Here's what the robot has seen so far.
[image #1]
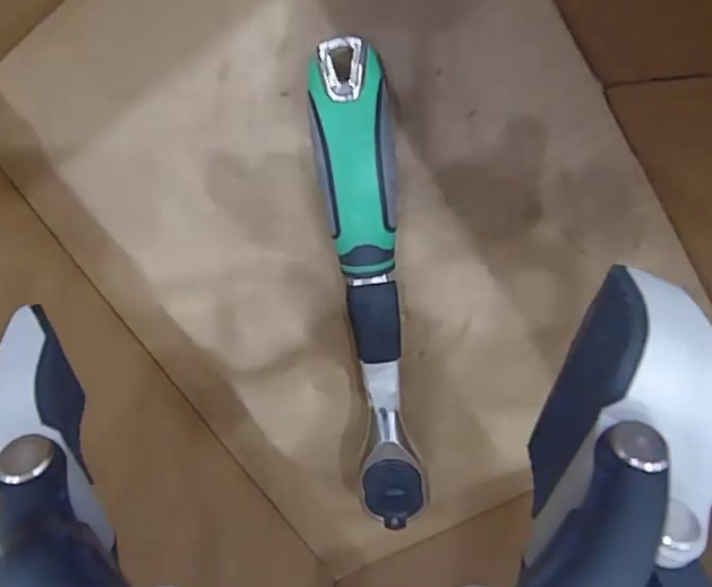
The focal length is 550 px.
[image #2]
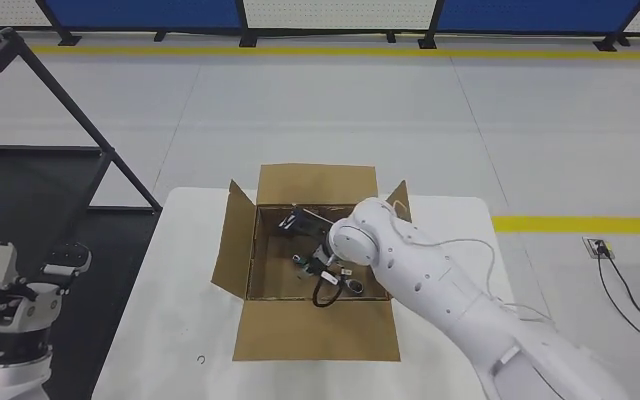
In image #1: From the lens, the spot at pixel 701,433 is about eight centimetres away.
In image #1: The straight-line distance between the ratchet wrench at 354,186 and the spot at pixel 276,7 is eight centimetres.
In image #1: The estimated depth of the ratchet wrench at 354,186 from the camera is twenty centimetres.
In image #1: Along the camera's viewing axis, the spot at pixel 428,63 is twenty centimetres out.
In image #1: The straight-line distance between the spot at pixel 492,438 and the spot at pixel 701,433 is nineteen centimetres.
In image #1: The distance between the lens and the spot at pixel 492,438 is twenty-six centimetres.
